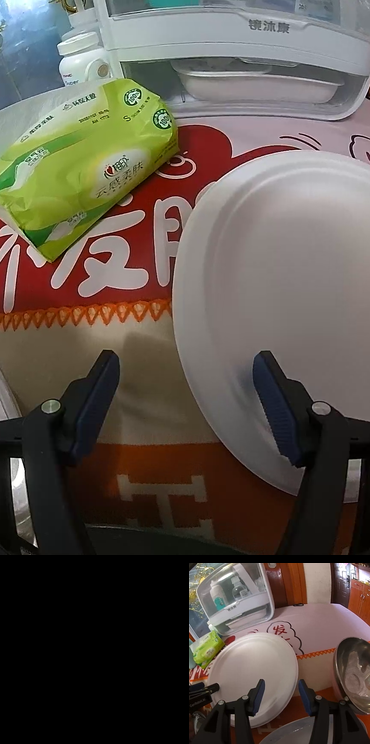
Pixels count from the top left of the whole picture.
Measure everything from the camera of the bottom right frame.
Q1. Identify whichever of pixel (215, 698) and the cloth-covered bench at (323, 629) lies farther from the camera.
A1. the cloth-covered bench at (323, 629)

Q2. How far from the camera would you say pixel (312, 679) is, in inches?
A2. 5.4 in

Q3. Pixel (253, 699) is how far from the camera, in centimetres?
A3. 7.0 cm

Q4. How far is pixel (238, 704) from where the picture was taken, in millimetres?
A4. 60 mm

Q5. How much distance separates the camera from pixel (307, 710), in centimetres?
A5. 6.5 cm

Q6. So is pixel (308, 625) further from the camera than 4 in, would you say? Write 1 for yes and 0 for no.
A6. 1

